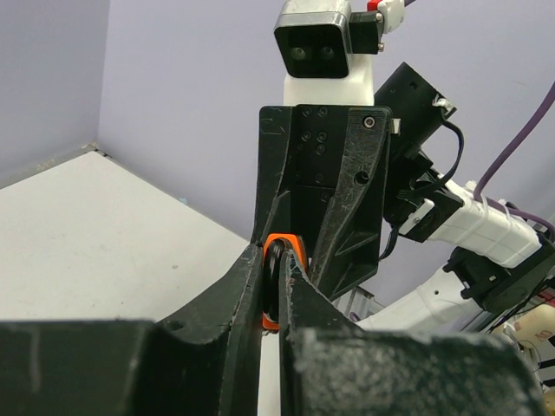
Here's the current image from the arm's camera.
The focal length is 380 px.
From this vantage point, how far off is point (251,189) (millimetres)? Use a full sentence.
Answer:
The distance between the lens and point (251,189) is 906 mm.
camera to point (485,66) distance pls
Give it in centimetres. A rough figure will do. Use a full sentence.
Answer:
From the lens, point (485,66) is about 64 cm away.
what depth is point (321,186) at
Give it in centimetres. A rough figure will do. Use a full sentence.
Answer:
From where the picture was taken, point (321,186) is about 23 cm away.
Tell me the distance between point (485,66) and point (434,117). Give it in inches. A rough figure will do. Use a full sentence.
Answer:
The actual distance between point (485,66) and point (434,117) is close to 19 in.
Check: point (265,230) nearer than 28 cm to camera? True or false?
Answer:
true
